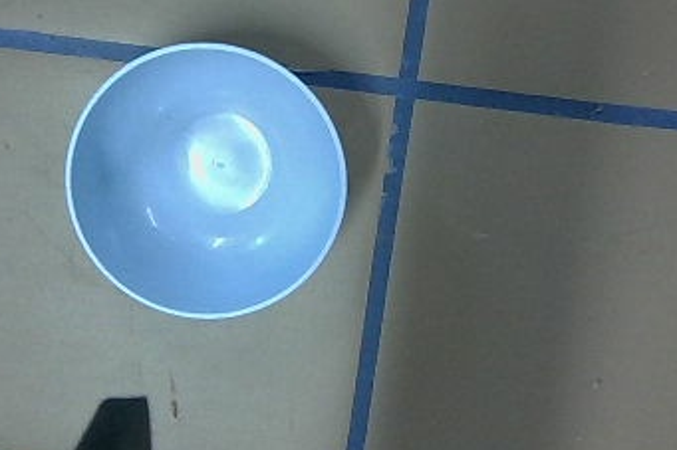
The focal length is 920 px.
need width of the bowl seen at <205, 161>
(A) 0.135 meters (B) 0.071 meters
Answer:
(A)
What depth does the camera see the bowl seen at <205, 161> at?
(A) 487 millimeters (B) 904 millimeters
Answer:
(A)
